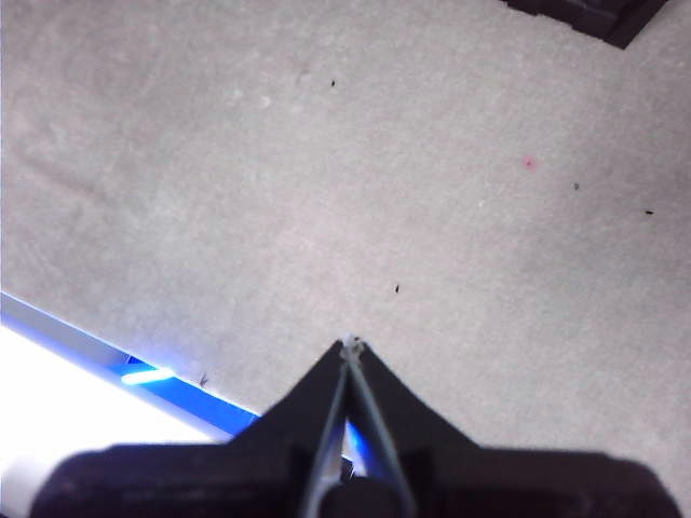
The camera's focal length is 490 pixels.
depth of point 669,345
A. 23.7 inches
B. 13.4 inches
B.
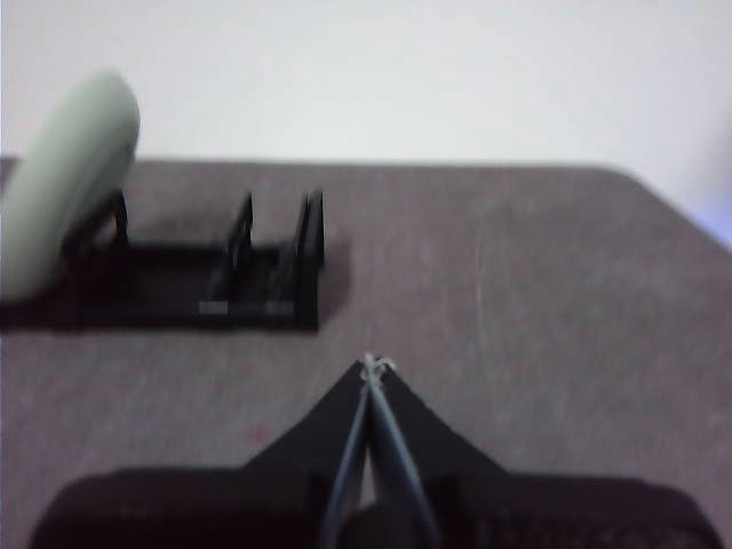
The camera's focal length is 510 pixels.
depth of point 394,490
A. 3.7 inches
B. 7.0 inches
A.
